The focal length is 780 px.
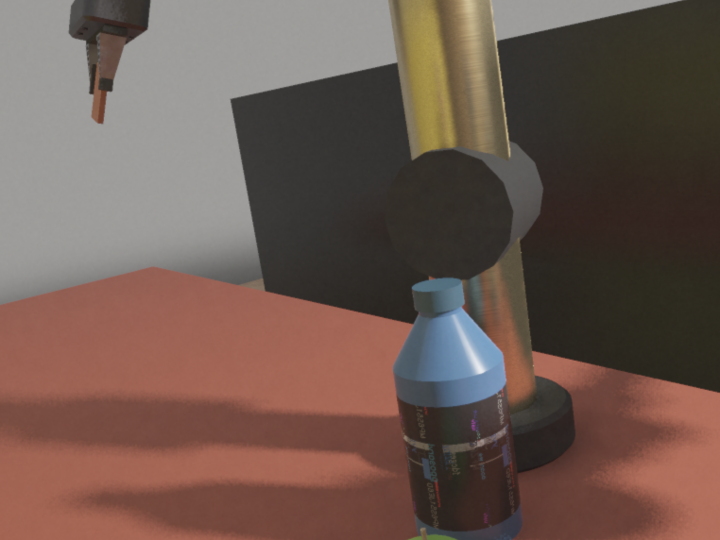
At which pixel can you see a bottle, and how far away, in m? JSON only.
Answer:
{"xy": [456, 423], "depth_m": 0.446}

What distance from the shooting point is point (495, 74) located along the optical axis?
52.8 cm

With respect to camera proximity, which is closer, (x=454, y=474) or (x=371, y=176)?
(x=454, y=474)

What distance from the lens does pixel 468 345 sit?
45.0 cm

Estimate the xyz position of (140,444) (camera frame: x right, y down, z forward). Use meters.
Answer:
(-0.200, 0.159, 0.708)

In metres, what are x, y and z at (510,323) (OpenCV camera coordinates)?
(0.107, 0.038, 0.553)

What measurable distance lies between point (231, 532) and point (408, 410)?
16.7 centimetres

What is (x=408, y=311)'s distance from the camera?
139.1cm

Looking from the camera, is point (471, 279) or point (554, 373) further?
point (554, 373)

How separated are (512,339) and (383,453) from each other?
144 millimetres

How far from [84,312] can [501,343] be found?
950 mm

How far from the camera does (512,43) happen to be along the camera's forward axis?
1.046 metres

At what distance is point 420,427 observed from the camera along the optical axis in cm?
45.6

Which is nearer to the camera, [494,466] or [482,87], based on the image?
[494,466]

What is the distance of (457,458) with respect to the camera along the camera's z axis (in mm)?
451

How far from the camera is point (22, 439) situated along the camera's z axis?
76.6 centimetres

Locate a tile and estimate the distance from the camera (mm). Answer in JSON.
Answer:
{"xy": [98, 101], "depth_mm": 661}

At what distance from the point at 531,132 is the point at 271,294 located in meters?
0.470

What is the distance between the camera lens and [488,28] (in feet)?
1.706
